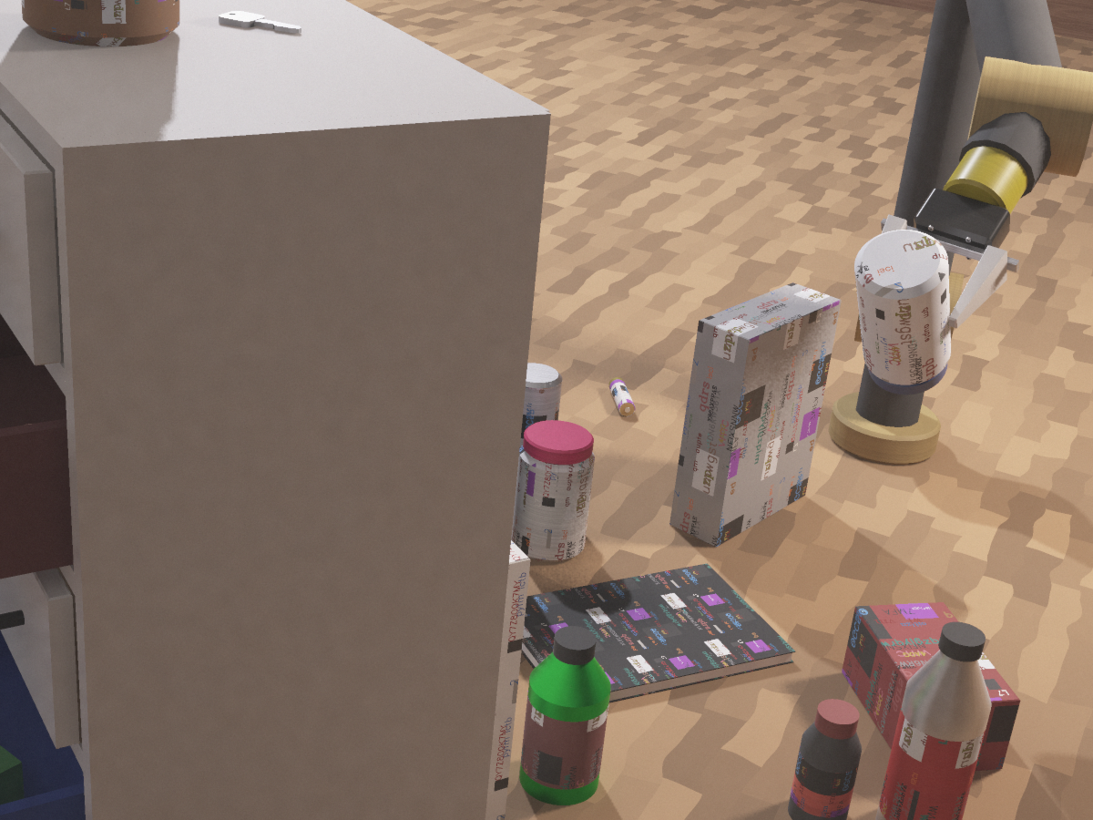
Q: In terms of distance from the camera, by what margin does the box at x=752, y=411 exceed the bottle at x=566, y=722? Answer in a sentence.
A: My estimate is 0.348 m.
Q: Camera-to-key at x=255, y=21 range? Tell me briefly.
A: Somewhere near 0.883 m.
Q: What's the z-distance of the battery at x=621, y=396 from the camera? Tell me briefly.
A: About 1.760 m from the camera.
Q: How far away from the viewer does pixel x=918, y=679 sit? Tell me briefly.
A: 1.112 m or so.
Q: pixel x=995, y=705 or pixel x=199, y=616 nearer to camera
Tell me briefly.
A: Looks like pixel x=199, y=616.
